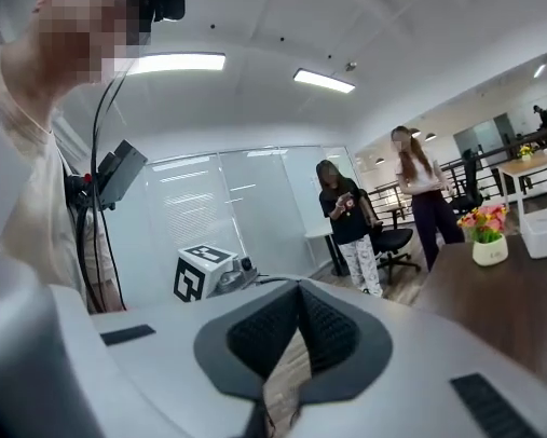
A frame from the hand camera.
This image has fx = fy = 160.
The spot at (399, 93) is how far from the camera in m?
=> Approximately 2.17 m.
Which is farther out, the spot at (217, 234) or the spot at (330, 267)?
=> The spot at (330, 267).
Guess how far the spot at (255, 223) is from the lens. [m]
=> Approximately 2.52 m.
